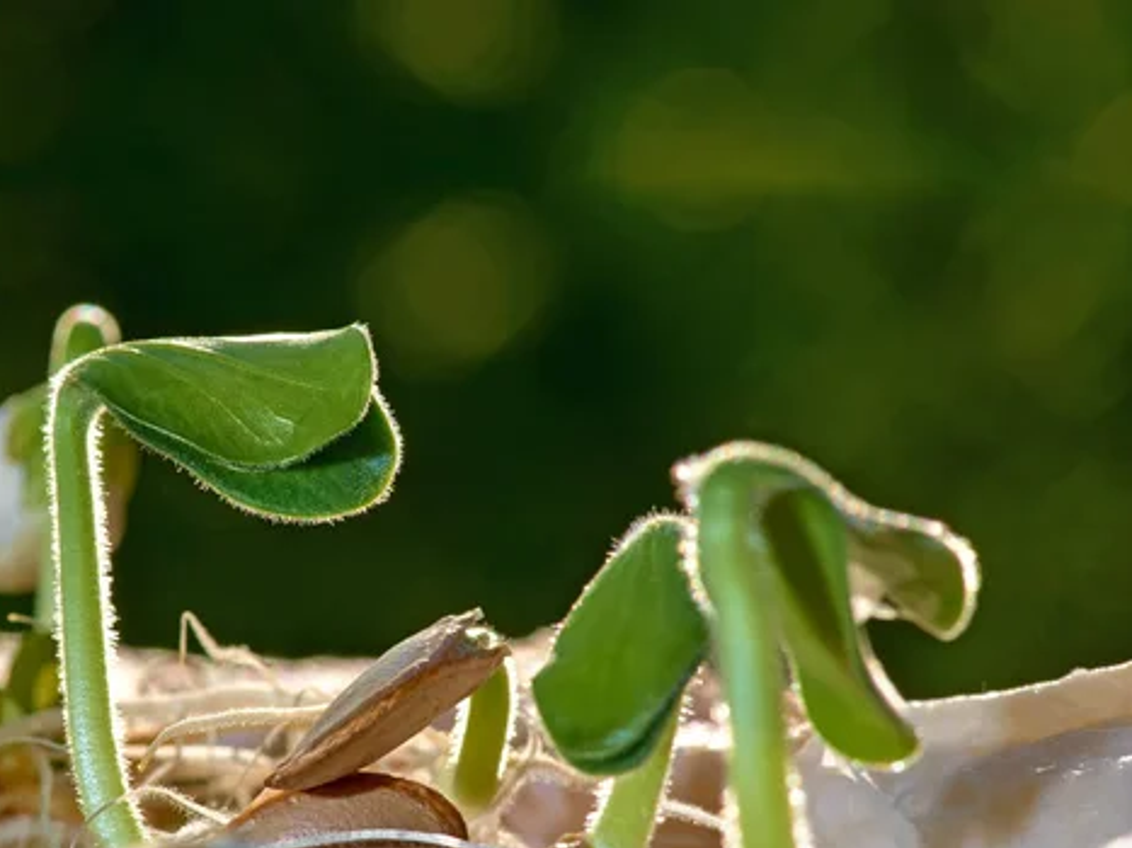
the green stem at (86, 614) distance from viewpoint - 191 mm
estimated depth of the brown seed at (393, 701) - 182 mm
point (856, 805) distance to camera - 194 mm
